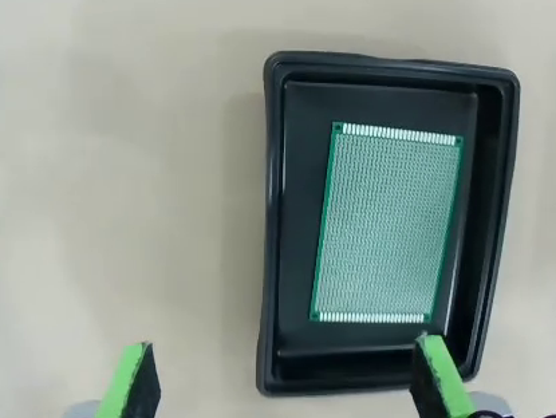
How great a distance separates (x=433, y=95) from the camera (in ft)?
0.857

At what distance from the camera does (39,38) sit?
236 millimetres

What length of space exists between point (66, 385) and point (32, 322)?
51 mm

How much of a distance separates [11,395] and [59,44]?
242 millimetres

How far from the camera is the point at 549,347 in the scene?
1.042 ft

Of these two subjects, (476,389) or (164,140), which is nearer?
(164,140)

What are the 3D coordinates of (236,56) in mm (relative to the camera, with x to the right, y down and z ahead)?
(-22, -81, 249)

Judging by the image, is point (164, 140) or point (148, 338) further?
point (148, 338)

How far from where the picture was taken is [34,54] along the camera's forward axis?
0.238 m

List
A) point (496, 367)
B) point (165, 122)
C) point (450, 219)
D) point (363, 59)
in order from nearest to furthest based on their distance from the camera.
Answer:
point (363, 59)
point (165, 122)
point (450, 219)
point (496, 367)

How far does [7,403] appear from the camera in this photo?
295mm

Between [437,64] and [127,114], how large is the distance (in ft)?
0.545

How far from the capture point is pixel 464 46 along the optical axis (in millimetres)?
256

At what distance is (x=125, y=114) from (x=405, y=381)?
0.742ft

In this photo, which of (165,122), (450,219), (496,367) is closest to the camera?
(165,122)

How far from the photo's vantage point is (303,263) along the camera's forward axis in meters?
0.281

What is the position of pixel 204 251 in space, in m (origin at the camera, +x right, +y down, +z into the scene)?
(-0.042, 0.024, 0.276)

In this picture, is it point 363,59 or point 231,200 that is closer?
point 363,59

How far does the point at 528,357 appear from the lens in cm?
31.8

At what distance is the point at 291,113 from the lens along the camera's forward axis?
258 millimetres

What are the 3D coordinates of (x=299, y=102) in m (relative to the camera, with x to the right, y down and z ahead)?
(0.012, -0.058, 0.257)

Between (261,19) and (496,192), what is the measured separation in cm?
16.2
